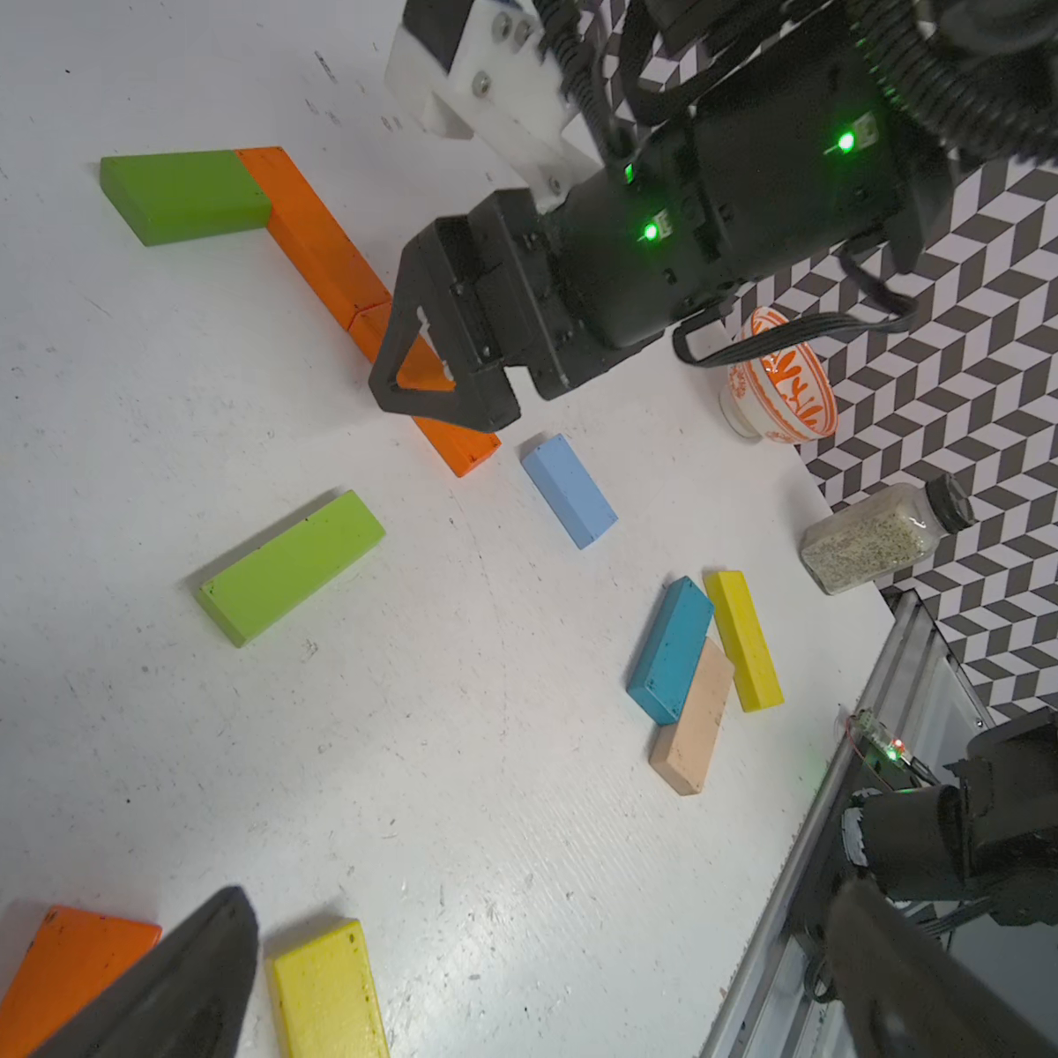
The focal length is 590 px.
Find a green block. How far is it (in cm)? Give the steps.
Pixel: (311, 553)
Opposite edges: (215, 620), (368, 510)
Apparent size = √((368 - 215)² + (620 - 510)²) = 188 px
Physical size ≈ 7.6 cm
Depth = focal length · physical size / apparent size = 590 · 7.6 / 188 = 23.9 cm
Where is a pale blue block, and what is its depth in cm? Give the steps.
Pixel: (552, 465)
Opposite edges: (539, 445), (600, 536)
Apparent size = √((600 - 539)² + (536 - 445)²) = 110 px
Physical size ≈ 6.1 cm
Depth = focal length · physical size / apparent size = 590 · 6.1 / 110 = 32.7 cm
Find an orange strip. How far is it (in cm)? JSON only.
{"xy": [88, 949], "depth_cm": 16.1}
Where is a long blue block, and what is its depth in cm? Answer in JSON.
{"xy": [658, 689], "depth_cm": 32.9}
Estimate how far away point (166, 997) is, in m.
0.068
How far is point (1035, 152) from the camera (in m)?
0.137
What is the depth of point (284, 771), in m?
0.216
